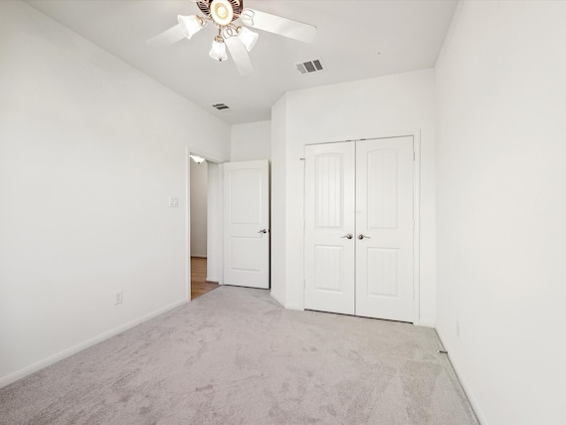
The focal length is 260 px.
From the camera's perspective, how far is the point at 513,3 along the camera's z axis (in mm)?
1067

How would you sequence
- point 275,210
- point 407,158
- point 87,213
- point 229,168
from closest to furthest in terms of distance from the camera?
1. point 87,213
2. point 407,158
3. point 275,210
4. point 229,168

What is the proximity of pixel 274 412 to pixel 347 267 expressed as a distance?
1.78 m

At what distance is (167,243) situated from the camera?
3.23 m

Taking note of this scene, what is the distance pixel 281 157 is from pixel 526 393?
299cm

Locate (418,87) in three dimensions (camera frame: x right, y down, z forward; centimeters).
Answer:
(148, -137, 272)

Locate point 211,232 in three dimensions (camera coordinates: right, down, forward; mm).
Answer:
(-1238, 347, 4509)

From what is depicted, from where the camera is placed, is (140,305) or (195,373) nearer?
(195,373)

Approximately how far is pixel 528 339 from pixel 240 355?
1929 millimetres

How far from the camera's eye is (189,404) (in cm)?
163

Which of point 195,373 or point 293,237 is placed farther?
point 293,237

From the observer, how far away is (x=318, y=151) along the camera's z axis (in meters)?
3.14

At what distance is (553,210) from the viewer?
82 centimetres

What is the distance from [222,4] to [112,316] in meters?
2.81

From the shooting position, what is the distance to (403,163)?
2.79 m

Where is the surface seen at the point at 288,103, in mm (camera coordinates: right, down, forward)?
(84, -1395, 3253)

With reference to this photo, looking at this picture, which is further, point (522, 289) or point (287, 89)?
point (287, 89)

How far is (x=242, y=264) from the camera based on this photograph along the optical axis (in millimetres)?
4225

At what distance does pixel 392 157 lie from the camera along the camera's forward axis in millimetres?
2828

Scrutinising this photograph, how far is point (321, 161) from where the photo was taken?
3.13 metres

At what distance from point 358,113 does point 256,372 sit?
2.79m

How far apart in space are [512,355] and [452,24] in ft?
7.66

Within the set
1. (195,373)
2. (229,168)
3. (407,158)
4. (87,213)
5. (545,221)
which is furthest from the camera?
(229,168)
